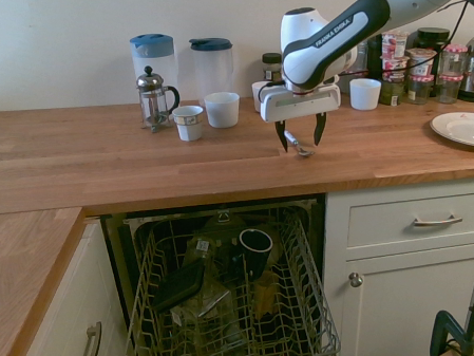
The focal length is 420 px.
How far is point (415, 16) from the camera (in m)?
0.715
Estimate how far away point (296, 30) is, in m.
0.901
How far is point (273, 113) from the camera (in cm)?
100.5
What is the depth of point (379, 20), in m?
0.706
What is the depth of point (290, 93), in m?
0.993
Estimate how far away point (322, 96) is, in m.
1.029
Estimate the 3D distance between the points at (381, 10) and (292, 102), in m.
0.364
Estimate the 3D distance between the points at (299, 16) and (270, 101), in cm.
20.6
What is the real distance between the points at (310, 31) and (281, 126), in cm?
24.8
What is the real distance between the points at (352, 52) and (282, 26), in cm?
16.3
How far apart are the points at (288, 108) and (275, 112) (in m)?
0.035
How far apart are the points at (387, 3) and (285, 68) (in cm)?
23.3
